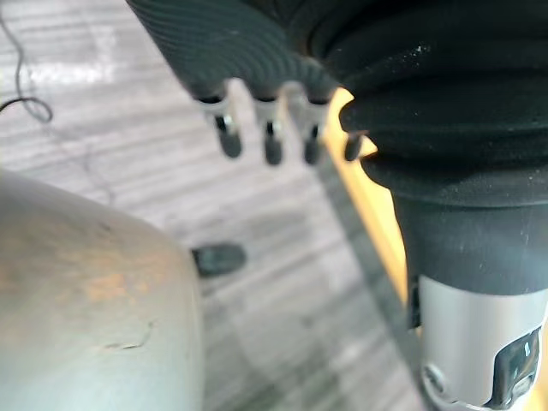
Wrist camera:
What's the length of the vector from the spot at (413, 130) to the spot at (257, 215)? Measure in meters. 0.538 m.
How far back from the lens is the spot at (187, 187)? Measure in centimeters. 55.1 cm.
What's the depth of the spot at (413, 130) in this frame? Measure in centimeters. 5.3 cm.
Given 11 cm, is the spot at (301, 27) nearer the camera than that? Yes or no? Yes.
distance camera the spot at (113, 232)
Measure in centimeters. 15.6 cm.
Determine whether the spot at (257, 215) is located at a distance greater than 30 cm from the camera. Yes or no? Yes.
